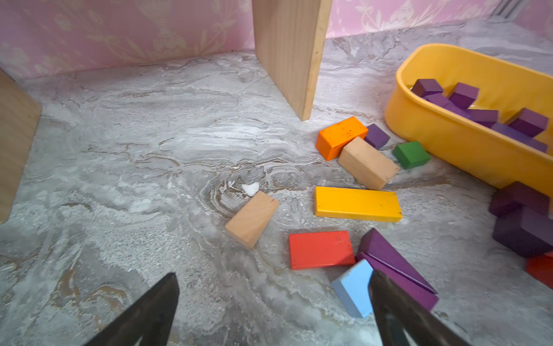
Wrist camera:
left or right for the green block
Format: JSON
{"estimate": "right"}
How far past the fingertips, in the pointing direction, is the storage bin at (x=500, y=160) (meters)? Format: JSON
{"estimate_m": 0.128}
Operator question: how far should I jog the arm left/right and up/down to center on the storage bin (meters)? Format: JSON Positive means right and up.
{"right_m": 0.243, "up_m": 0.002}
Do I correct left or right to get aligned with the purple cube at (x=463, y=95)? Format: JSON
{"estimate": "right"}
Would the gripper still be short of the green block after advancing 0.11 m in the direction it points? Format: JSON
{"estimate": true}
